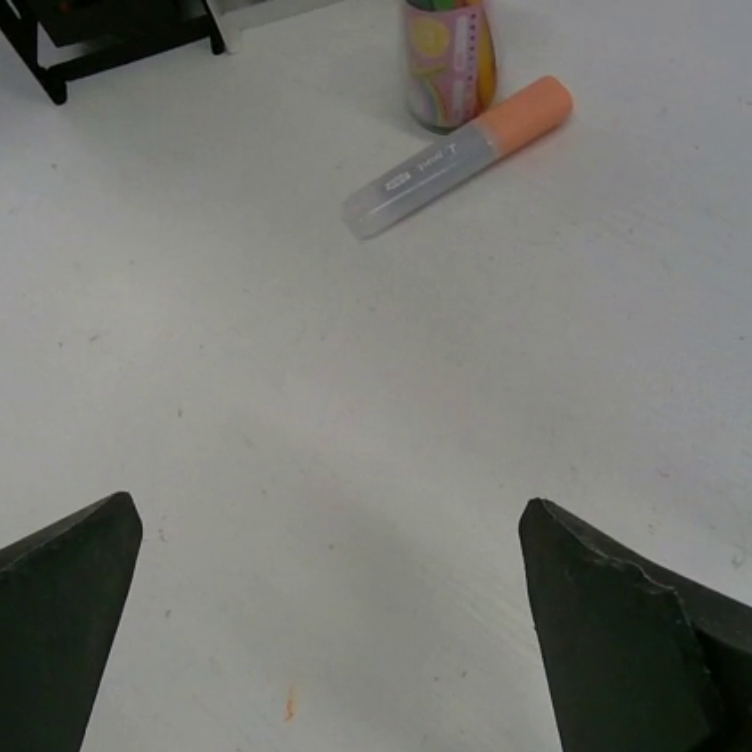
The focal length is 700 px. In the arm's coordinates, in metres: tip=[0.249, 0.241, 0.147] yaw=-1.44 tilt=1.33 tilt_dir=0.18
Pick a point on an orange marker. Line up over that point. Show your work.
Orange marker: at (540, 106)
Spot straight below the gripper: (407, 623)
Offset right in the picture ~ 0.073 m
Offset up in the picture ~ 0.229 m
Picture right, in the arm's axes = (cos(yaw), sin(yaw)) = (cos(-1.44), sin(-1.44)) = (0.130, -0.991)
Picture up, in the arm's axes = (-sin(yaw), cos(yaw)) = (0.991, 0.130)
Move = offset right * picture right + offset up * picture up = 0.073 * (0.130, -0.991) + 0.229 * (0.991, 0.130) = (0.236, -0.043) m
Goal = tip + move = (0.249, 0.241) + (0.236, -0.043) = (0.485, 0.198) m
Length of the move = sqrt(0.236**2 + (-0.043)**2) = 0.240 m
Lined up already (within 0.02 m)? 0.240 >= 0.02, so no
